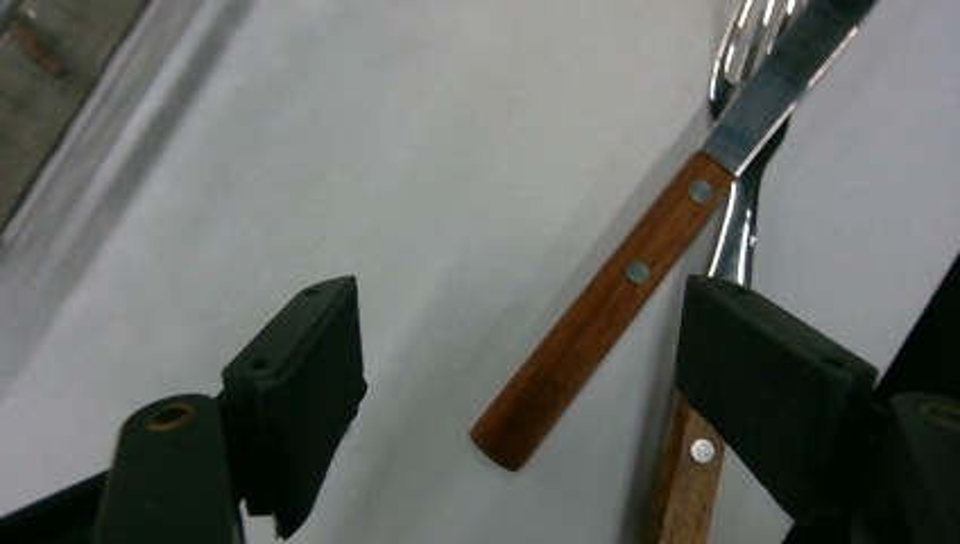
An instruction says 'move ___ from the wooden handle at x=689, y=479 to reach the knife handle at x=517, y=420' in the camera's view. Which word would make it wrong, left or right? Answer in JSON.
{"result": "right"}

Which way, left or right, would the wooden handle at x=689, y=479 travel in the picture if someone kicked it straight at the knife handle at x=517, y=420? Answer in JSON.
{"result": "left"}

